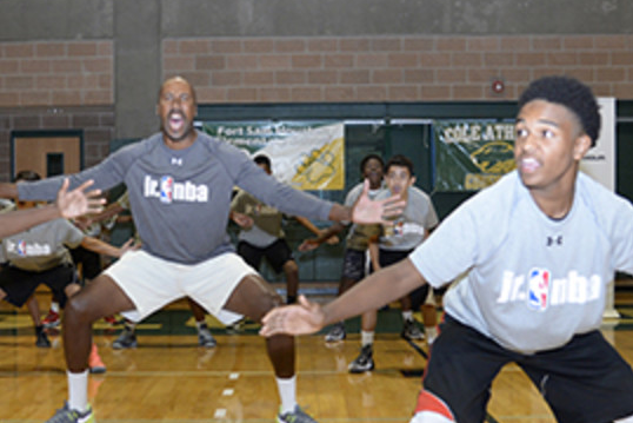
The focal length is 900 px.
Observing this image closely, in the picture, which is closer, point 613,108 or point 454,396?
point 454,396

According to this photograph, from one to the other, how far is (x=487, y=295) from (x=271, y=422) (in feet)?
9.53

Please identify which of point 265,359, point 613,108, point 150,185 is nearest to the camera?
point 150,185

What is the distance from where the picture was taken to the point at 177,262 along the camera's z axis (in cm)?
511

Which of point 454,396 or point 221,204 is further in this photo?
point 221,204

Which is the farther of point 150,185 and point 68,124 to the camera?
point 68,124

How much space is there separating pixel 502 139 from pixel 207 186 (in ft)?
30.0

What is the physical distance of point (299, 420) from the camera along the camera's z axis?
5076 millimetres

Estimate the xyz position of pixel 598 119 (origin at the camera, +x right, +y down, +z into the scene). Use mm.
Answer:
(932, -303, 3102)

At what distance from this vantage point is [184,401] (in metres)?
6.25

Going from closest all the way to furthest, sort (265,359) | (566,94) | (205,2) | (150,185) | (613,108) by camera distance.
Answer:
(566,94), (150,185), (265,359), (613,108), (205,2)

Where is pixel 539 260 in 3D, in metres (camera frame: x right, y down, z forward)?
(0.72, 0.16, 2.98)

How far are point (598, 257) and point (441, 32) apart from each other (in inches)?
423

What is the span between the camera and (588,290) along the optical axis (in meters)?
3.02

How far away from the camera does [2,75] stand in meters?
13.1

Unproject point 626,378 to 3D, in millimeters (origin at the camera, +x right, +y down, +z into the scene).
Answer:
(1055, 574, 3167)

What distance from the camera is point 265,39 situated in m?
13.2

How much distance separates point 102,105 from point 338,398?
8.21 metres

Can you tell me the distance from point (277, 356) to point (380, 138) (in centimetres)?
865

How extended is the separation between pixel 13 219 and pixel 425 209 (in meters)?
5.69

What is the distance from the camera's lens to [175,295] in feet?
16.9

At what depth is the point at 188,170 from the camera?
5054 millimetres

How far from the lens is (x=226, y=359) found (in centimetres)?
816
